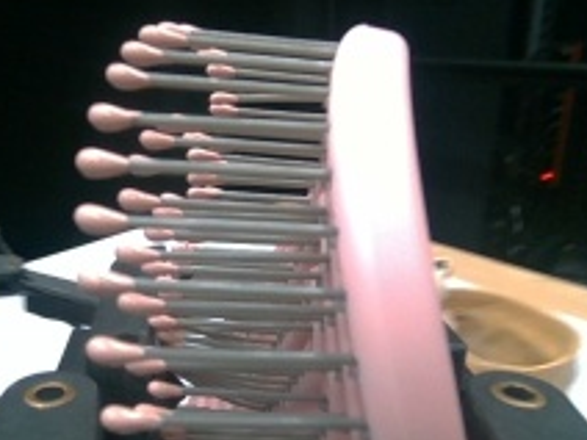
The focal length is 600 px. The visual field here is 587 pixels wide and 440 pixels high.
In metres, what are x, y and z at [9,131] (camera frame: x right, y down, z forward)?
(-0.557, -0.176, 1.125)

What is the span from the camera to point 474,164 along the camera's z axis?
162.1cm

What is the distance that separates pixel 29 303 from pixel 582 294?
43.4 centimetres

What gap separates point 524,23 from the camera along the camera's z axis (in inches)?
72.57

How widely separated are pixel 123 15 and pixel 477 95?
2.837ft

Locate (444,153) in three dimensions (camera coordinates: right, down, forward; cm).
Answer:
(37.5, -16.6, 163.0)

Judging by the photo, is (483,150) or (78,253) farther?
(483,150)

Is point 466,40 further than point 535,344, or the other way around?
point 466,40

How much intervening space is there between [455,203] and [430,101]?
0.904 feet

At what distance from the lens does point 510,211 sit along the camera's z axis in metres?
1.86

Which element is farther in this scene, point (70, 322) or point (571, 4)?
point (571, 4)

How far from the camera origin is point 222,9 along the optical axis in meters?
1.41

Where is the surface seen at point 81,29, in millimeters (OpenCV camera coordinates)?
(-430, -388, 1192)

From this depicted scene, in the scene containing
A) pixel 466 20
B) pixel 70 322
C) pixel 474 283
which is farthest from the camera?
pixel 466 20

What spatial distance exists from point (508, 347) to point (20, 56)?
3.560ft

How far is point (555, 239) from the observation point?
1910 mm

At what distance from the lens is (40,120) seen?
116.5 cm

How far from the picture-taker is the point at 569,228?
72.74 inches

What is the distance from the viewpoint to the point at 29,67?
1129 millimetres

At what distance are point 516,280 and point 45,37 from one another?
0.99m

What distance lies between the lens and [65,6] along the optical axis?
1.16 metres

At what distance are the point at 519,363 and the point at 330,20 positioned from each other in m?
1.30

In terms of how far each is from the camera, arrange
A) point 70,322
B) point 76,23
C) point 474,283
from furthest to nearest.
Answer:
point 76,23 → point 474,283 → point 70,322
